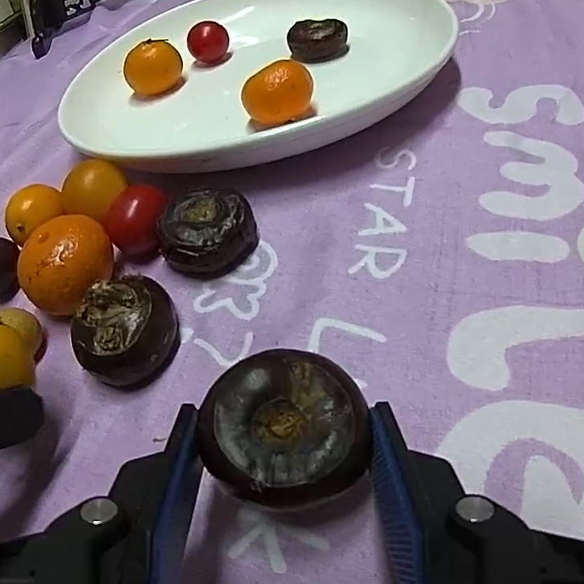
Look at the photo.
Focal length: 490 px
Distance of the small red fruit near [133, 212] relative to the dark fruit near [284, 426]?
13.1 cm.

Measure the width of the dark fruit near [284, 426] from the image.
4.0 cm.

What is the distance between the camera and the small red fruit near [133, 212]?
20.2 cm.

